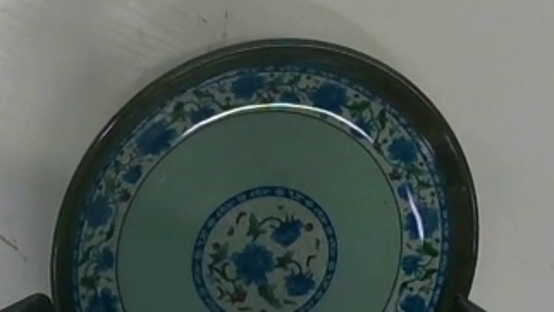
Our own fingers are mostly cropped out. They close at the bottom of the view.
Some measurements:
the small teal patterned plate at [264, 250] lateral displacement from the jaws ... 0.2 cm right.
